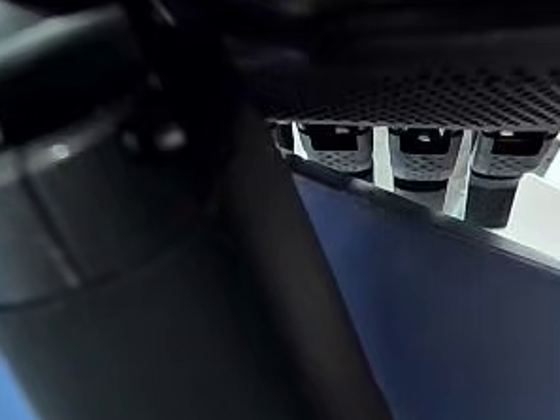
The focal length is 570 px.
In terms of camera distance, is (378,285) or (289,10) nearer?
(289,10)

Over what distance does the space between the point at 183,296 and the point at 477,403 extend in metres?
0.057

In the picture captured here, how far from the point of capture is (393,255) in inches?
3.47

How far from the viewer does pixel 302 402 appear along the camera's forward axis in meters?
0.059

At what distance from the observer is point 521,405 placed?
86mm

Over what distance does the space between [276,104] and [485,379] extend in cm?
5.4

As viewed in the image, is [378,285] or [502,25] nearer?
[502,25]

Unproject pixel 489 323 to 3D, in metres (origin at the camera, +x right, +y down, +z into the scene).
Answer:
(0.033, 0.018, 0.086)

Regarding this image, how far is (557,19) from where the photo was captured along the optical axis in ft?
0.175

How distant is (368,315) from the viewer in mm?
89

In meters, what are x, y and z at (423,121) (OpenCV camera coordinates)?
(0.019, -0.012, 0.078)

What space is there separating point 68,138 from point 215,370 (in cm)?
2.4

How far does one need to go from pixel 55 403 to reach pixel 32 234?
0.017 meters

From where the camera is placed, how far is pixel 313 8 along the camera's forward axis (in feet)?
0.181

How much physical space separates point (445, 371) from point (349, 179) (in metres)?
0.035

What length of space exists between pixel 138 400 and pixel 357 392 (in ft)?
0.079

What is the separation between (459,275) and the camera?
0.087 meters

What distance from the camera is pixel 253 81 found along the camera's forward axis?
0.215ft

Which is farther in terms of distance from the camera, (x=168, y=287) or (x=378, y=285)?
(x=378, y=285)

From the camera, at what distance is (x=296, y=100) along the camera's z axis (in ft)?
0.232

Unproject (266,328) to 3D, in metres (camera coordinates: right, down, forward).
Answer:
(-0.001, 0.012, 0.057)
